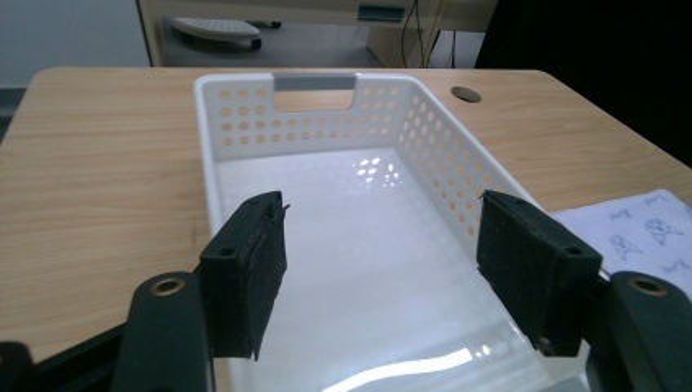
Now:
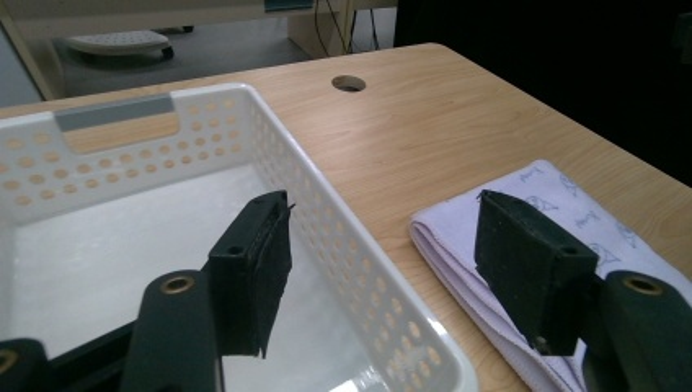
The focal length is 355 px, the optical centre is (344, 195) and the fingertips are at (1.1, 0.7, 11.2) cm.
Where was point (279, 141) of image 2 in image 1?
[445, 128]
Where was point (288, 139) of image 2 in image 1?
[458, 127]
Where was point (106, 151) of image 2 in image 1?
[296, 113]
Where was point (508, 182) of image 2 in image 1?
[632, 203]
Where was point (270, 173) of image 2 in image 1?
[414, 158]
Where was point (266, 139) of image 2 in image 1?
[427, 126]
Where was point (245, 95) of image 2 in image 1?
[412, 86]
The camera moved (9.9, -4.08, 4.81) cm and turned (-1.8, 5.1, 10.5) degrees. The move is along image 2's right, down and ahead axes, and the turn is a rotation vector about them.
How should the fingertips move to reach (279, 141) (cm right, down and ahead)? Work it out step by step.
In image 1: (445, 128)
Lens distortion: small
With the camera's turn undone = (445, 128) rotated by (1.8, -5.1, -10.5) degrees = (398, 104)
Disparity in x = 398 - 279 = 119 px
Pixels from centre = 398 - 344 = 54 px
Depth = (focal length × move right - pixels from centre × move ahead) / disparity = (355 × 9.9 - 54 × 4.81) / 119 = (3514.5 - 259.74) / 119 = 3254.76 / 119 = 27.4 cm
Right of the camera = (x - centre x) × depth / focal length = (279 - 344) × 27.4 / 355 = -5.0 cm
Down from the camera = (y - centre y) × depth / focal length = (141 - 195) × 27.4 / 355 = -4.2 cm
Offset = (right, down, depth) - fingertips = (-5.0, -4.2, 27.4) - (1.1, 0.7, 11.2) = (-6.1, -4.9, 16.2) cm
If I closed now, would that point be between the fingertips? no
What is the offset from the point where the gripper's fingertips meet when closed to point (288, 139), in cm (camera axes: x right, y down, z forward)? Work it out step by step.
In image 1: (458, 127)
Lens distortion: small
With the camera's turn undone = (458, 127) rotated by (1.8, -5.1, -10.5) degrees = (410, 101)
Disparity in x = 410 - 288 = 122 px
Pixels from centre = 410 - 344 = 66 px
Depth = (focal length × move right - pixels from centre × move ahead) / disparity = (355 × 9.9 - 66 × 4.81) / 122 = (3514.5 - 317.46) / 122 = 3197.04 / 122 = 26.2 cm
Right of the camera = (x - centre x) × depth / focal length = (288 - 344) × 26.2 / 355 = -4.1 cm
Down from the camera = (y - centre y) × depth / focal length = (139 - 195) × 26.2 / 355 = -4.1 cm
Offset = (right, down, depth) - fingertips = (-4.1, -4.1, 26.2) - (1.1, 0.7, 11.2) = (-5.2, -4.8, 15.0) cm
If I closed now, would that point be between the fingertips? no
